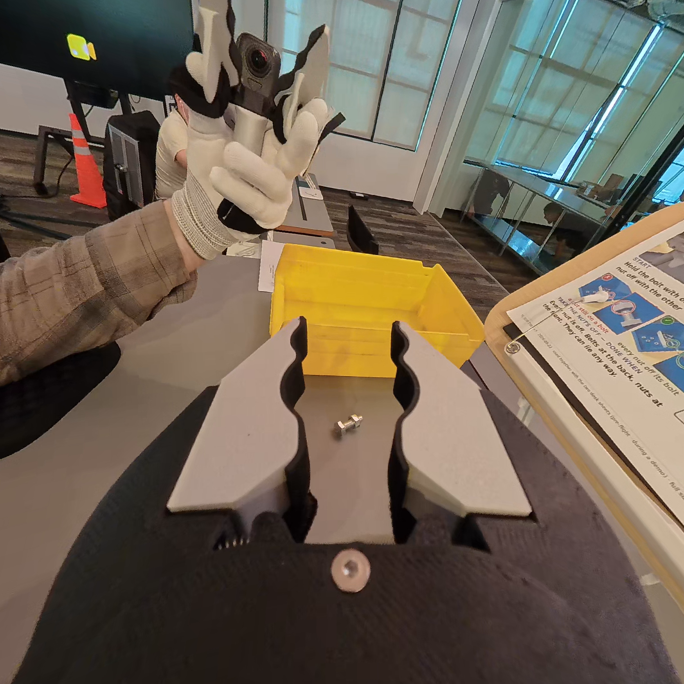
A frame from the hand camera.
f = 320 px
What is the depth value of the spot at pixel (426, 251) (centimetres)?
~398.4cm
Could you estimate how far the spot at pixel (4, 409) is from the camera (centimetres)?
~31.4cm
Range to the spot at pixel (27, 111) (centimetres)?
~391.9cm
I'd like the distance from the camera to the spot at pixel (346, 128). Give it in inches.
~183.8in
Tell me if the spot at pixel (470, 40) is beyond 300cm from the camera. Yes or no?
Yes
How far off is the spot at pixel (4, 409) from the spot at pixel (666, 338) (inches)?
~23.1in
